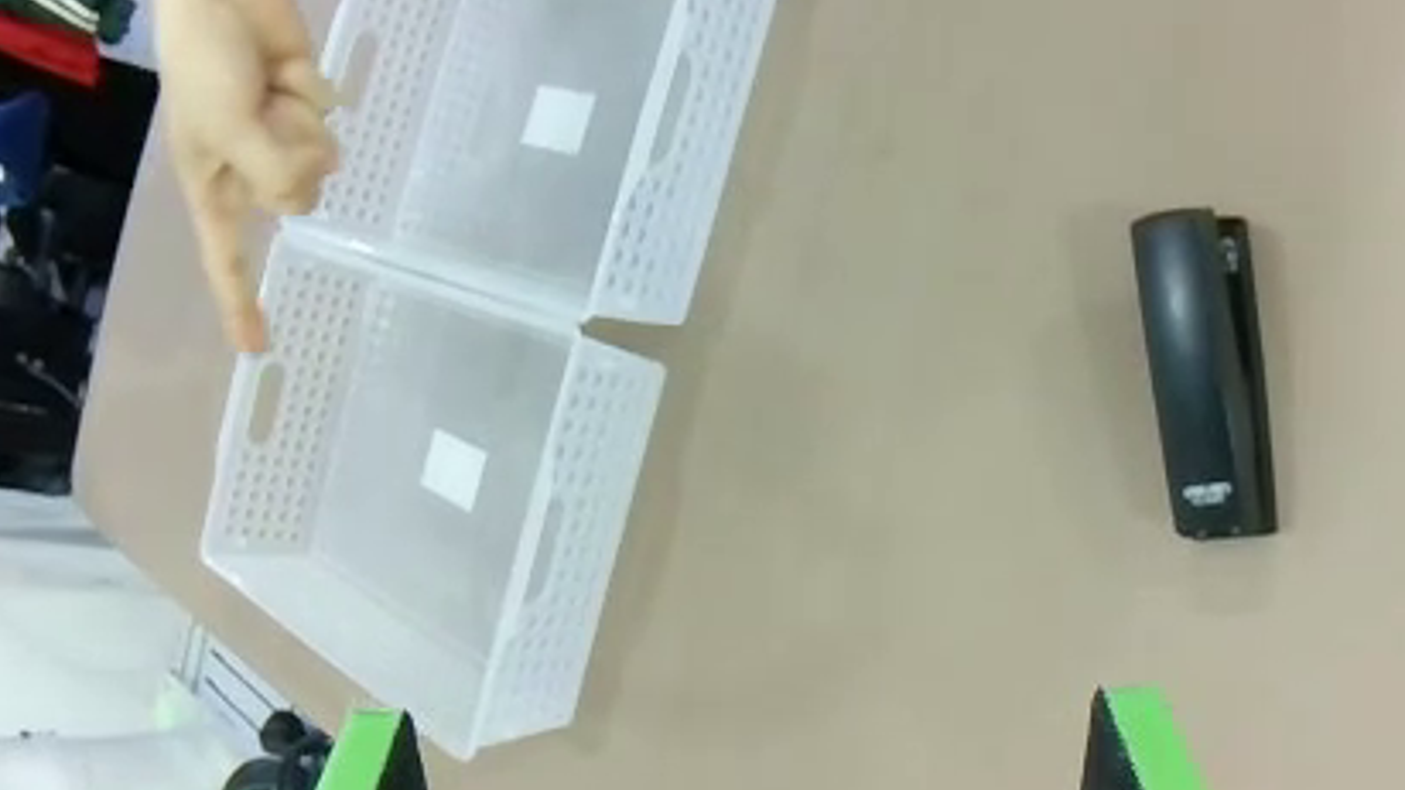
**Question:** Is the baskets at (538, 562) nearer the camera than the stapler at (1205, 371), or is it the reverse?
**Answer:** the stapler

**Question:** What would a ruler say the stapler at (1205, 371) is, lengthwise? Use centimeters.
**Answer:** 11.3 cm or so.

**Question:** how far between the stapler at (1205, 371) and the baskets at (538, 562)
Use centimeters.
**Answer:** Somewhere around 30.9 cm.

